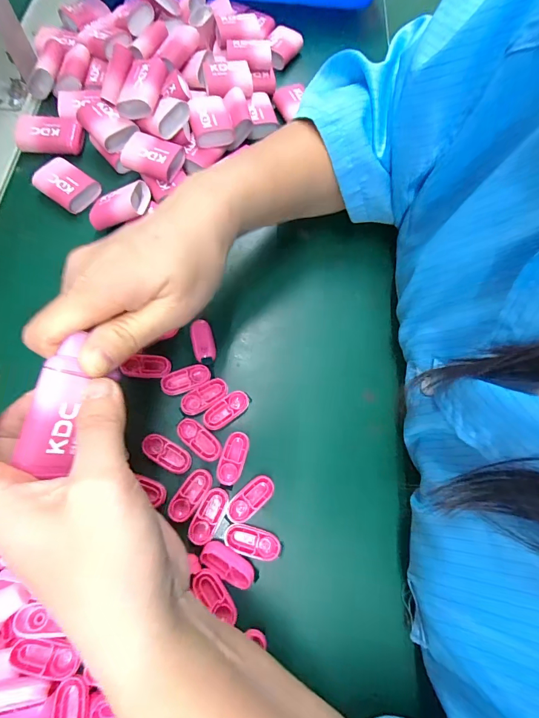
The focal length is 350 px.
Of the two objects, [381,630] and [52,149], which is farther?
[52,149]

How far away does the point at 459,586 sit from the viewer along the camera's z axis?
166 mm

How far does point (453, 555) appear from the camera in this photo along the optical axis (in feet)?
0.564

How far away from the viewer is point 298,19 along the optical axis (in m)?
0.407

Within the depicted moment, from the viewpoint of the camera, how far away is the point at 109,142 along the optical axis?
0.966ft

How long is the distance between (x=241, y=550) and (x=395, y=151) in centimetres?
27.4

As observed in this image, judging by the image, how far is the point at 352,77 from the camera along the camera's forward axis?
0.875ft

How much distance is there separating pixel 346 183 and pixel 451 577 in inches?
9.61

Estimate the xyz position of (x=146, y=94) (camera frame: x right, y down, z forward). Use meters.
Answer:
(-0.096, -0.207, 0.278)

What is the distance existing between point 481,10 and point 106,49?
0.319 m

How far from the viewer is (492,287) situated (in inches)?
7.88

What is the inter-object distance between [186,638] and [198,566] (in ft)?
0.250

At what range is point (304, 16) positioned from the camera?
40.1cm

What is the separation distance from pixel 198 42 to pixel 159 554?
1.370 feet

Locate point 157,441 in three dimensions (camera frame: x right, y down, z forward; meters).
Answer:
(-0.074, 0.054, 0.234)

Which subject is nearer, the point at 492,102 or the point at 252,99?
the point at 492,102

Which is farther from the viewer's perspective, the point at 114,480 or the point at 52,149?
the point at 52,149

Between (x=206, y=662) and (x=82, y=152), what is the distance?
0.374 m

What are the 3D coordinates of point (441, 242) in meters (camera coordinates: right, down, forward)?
(0.105, -0.071, 0.217)

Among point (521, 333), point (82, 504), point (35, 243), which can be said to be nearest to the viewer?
point (82, 504)

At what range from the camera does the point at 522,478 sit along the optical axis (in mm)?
156

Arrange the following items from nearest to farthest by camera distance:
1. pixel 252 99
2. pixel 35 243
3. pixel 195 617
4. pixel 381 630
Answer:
pixel 195 617 → pixel 381 630 → pixel 35 243 → pixel 252 99

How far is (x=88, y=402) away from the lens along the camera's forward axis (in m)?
0.157
